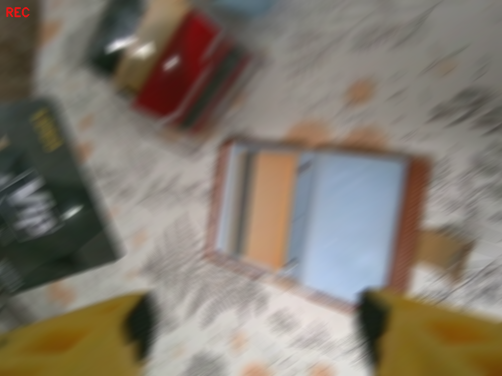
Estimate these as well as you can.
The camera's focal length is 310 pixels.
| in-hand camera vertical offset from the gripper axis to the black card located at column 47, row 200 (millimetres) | 11 up |
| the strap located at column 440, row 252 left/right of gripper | right |
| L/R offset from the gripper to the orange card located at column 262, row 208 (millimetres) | 7 to the right |
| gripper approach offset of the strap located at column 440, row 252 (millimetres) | 72 |
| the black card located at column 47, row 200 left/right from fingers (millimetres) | 90 to the left |
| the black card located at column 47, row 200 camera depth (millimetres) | 131 |
